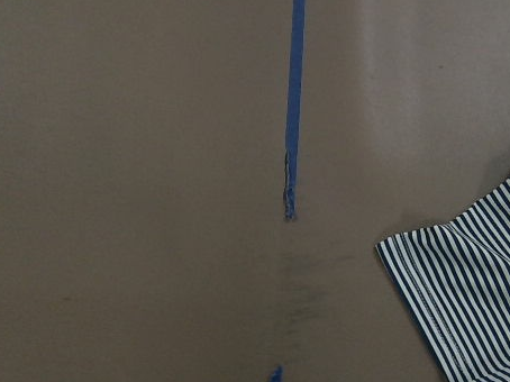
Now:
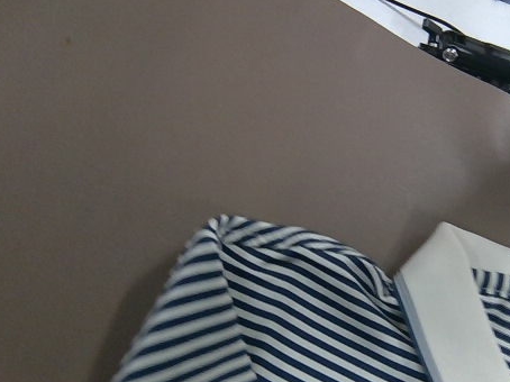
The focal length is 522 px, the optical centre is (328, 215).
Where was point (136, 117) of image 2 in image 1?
[452, 77]
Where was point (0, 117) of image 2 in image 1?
[399, 103]
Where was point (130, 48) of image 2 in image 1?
[427, 40]
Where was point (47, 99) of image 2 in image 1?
[411, 85]
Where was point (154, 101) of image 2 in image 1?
[455, 64]
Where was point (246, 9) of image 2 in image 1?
out of view
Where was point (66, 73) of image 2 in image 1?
[409, 68]
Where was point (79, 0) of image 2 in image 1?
[387, 23]
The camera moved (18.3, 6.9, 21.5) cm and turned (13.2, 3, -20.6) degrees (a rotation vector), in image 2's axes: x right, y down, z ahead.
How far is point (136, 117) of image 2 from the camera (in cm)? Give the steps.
In image 1: (452, 77)
Lens distortion: small
With the camera's turn undone = (452, 77) rotated by (-13.2, -3, 20.6) degrees = (439, 244)
Parallax in x = 439 − 136 = 303 px
Pixels from centre = 439 − 328 = 111 px
Depth = (focal length × move right − pixels from centre × move ahead) ÷ parallax = (522 × 18.3 − 111 × 21.5) ÷ 303 = (9552.6 − 2386.5) ÷ 303 = 7166.1 ÷ 303 = 23.7 cm
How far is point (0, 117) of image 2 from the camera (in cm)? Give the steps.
In image 1: (399, 103)
Lens distortion: small
With the camera's turn undone = (399, 103) rotated by (-13.2, -3, 20.6) degrees = (384, 249)
Parallax in x = 384 − 0 = 384 px
Pixels from centre = 384 − 328 = 56 px
Depth = (focal length × move right − pixels from centre × move ahead) ÷ parallax = (522 × 18.3 − 56 × 21.5) ÷ 384 = (9552.6 − 1204) ÷ 384 = 8348.6 ÷ 384 = 21.7 cm
